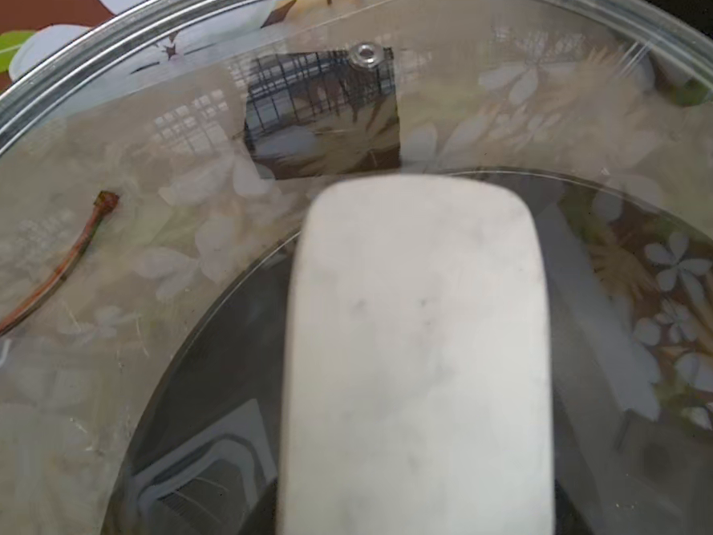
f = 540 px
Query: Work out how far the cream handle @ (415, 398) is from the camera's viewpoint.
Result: 0.076 m
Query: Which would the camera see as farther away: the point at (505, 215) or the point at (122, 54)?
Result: The point at (122, 54)
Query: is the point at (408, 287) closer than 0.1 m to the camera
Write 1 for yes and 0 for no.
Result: 1
